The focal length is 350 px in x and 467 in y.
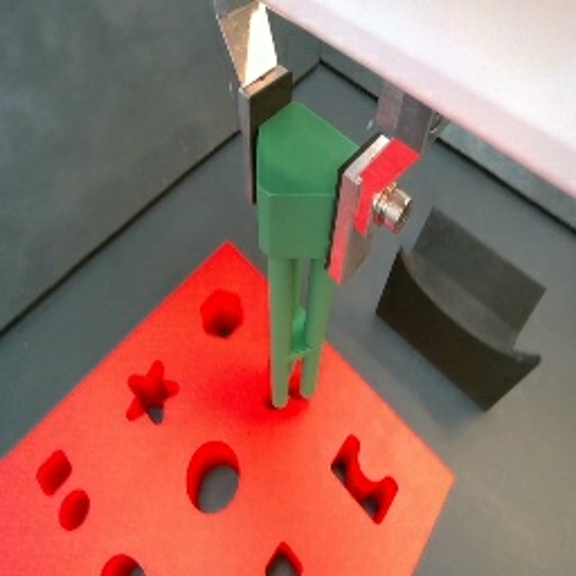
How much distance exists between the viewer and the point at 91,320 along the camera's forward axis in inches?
13.09

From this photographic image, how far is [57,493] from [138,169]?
0.254 metres

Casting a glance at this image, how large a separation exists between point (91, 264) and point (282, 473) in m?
0.260

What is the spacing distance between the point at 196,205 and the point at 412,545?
0.321 m

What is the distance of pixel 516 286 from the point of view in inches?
13.38

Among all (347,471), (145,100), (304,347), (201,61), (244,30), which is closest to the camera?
(244,30)

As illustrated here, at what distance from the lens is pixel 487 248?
352mm

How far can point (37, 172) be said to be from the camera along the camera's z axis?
0.321 meters

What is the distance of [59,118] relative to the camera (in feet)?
1.074

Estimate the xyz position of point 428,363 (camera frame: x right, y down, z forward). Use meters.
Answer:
(0.138, 0.051, 0.329)

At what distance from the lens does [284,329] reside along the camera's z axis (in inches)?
7.36

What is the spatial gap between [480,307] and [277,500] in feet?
0.828

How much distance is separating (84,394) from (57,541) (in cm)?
7.0

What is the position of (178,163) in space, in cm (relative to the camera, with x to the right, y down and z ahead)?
(-12.0, -11.2, 41.3)

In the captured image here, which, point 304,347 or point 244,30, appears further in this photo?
point 304,347

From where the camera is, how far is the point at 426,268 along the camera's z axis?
37.0 centimetres

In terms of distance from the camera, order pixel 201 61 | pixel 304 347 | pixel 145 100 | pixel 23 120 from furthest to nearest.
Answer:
pixel 201 61 → pixel 145 100 → pixel 23 120 → pixel 304 347

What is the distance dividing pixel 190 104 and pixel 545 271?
42.5 centimetres

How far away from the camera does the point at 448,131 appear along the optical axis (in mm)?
461

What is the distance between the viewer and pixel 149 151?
15.29 inches

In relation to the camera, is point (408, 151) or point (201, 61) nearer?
point (408, 151)

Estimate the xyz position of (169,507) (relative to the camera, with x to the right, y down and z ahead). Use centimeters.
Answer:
(-7.0, 10.3, 22.2)
